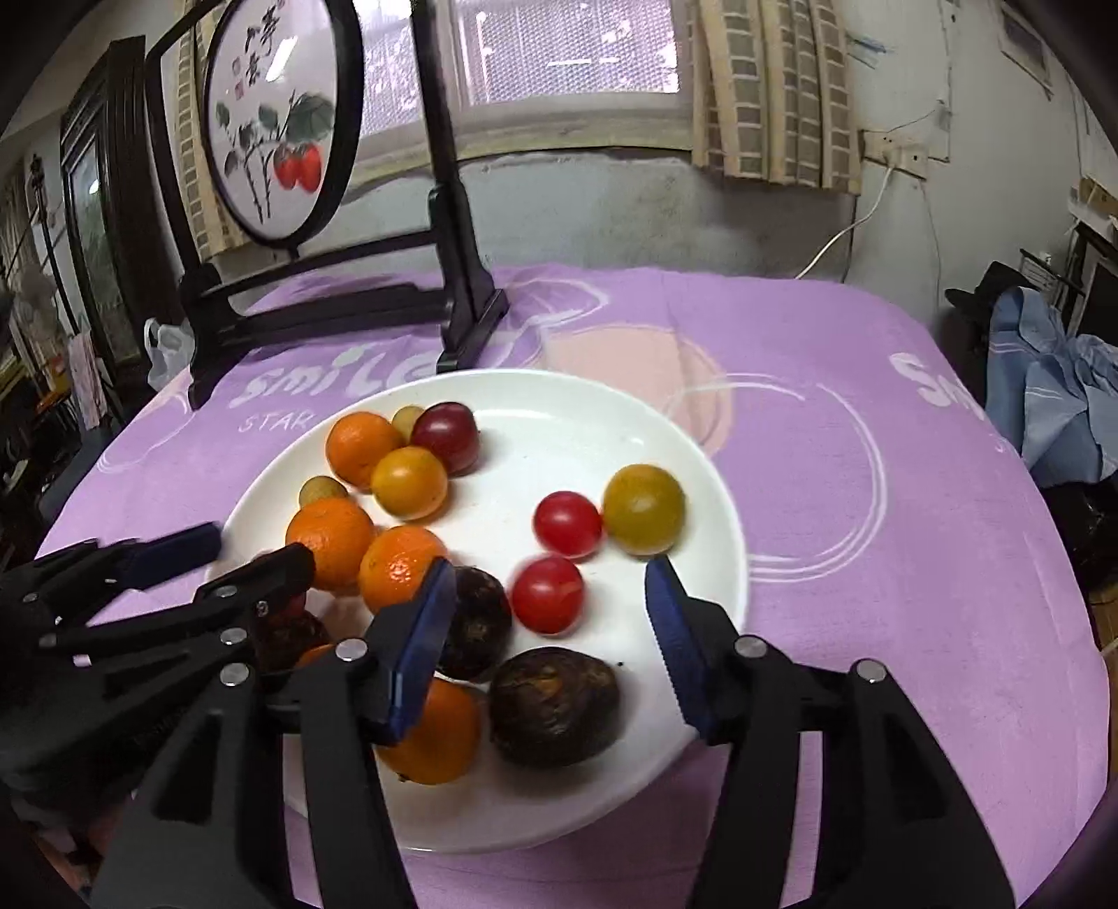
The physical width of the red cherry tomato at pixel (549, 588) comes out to 27 millimeters.
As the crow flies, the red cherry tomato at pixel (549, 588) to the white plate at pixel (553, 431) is 114 millimeters.
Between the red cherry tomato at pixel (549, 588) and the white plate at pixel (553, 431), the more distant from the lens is the white plate.
